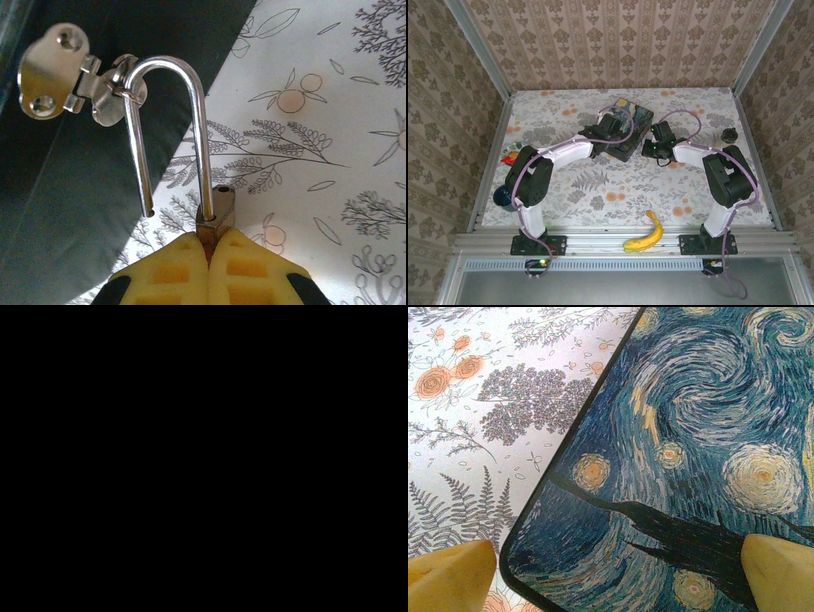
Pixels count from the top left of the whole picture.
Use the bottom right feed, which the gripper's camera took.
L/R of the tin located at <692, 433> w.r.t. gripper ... right
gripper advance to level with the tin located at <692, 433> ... 0.037 meters
